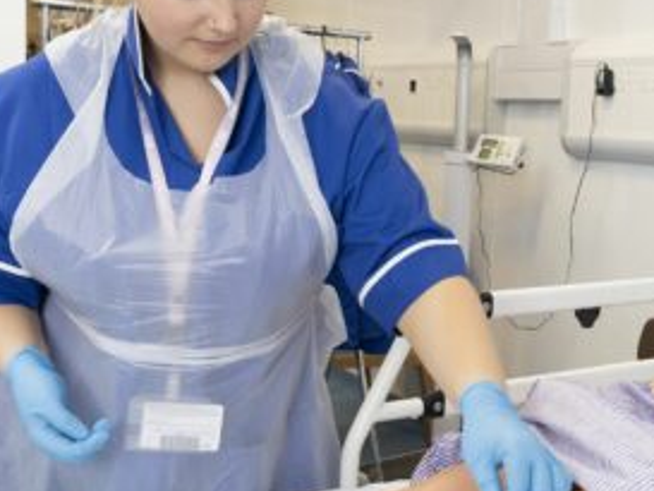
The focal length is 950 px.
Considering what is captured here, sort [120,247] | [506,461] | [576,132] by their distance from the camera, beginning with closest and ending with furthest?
[506,461], [120,247], [576,132]

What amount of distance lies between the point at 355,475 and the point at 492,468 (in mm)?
379

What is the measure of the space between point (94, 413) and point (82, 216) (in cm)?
26

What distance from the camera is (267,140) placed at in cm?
112

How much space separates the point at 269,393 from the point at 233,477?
0.36 feet

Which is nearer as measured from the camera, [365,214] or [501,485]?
[501,485]

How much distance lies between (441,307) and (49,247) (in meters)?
0.44

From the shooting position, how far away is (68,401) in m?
1.20

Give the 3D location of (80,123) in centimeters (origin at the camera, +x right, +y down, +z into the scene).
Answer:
(-27, -14, 110)

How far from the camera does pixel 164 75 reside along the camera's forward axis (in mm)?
1156

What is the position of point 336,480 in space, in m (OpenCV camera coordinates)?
(0.02, 0.32, 1.33)

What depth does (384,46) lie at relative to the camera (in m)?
3.99

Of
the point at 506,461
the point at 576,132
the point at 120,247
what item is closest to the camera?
the point at 506,461

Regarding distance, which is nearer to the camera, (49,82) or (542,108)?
(49,82)

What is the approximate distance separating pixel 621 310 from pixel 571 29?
890 mm

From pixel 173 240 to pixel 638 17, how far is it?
1.94m

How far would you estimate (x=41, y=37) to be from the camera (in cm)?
333

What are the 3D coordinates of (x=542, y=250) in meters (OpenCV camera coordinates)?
(0.70, 0.02, 3.04)

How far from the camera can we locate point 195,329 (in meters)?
1.12

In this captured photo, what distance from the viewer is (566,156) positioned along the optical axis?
9.47 ft

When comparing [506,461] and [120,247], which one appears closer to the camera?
[506,461]

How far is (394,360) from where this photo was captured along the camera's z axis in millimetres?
1171

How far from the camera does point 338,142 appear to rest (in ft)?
3.72
